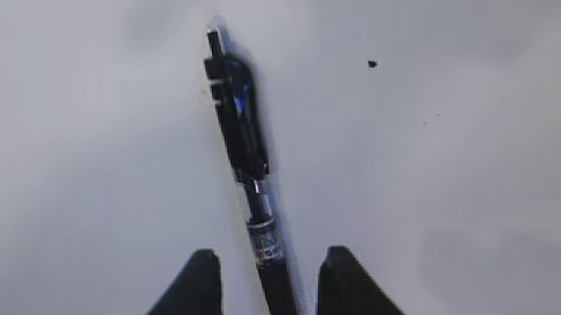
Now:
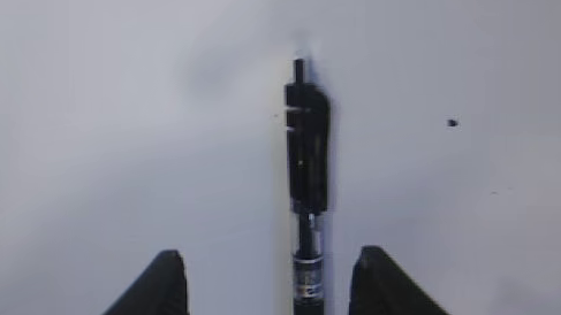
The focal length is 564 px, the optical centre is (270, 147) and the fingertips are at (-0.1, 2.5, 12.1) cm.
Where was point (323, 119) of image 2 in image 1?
[247, 86]
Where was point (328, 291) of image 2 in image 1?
[288, 248]
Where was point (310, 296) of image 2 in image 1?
[270, 257]
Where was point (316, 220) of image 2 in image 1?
[261, 184]
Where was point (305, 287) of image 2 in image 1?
[264, 250]
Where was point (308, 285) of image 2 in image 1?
[265, 248]
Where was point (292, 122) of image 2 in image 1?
[217, 95]
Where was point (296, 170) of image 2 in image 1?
[232, 141]
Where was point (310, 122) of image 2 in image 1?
[234, 92]
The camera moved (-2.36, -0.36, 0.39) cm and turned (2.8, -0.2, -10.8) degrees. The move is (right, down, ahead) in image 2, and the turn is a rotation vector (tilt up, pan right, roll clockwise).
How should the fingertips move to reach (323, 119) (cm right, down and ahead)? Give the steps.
Same point in image 1: (247, 86)
Lens distortion: small
With the camera's turn undone = (247, 86) rotated by (-2.8, 0.2, 10.8) degrees = (258, 111)
Shift in x = 258 - 323 = -65 px
Pixels from centre = 258 - 270 = -12 px
Depth = (focal length * move right - pixels from centre * move ahead) / shift = (564 * (-2.36) - (-12) * 0.39) / (-65) = (-1331.04 - (-4.68)) / (-65) = -1326.36 / (-65) = 20.4 cm
Right of the camera = (x - centre x) * depth / focal length = (323 - 270) * 20.4 / 564 = 1.9 cm
Down from the camera = (y - centre y) * depth / focal length = (119 - 147) * 20.4 / 564 = -1.0 cm
From the fingertips = (right, down, depth) - fingertips = (1.9, -1.0, 20.4) - (-0.1, 2.5, 12.1) = (2.0, -3.5, 8.3) cm
If I closed now, would that point be between the fingertips? no
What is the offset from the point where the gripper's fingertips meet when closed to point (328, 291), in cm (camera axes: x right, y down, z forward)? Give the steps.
Same point in image 1: (288, 248)
Lens distortion: small
With the camera's turn undone = (288, 248) rotated by (-2.8, 0.2, 10.8) degrees = (268, 278)
Shift in x = 268 - 328 = -60 px
Pixels from centre = 268 - 270 = -2 px
Depth = (focal length * move right - pixels from centre * move ahead) / shift = (564 * (-2.36) - (-2) * 0.39) / (-60) = (-1331.04 - (-0.78)) / (-60) = -1330.26 / (-60) = 22.2 cm
Right of the camera = (x - centre x) * depth / focal length = (328 - 270) * 22.2 / 564 = 2.3 cm
Down from the camera = (y - centre y) * depth / focal length = (291 - 147) * 22.2 / 564 = 5.7 cm
From the fingertips = (right, down, depth) - fingertips = (2.3, 5.7, 22.2) - (-0.1, 2.5, 12.1) = (2.4, 3.2, 10.1) cm
If I closed now, would that point be between the fingertips? no
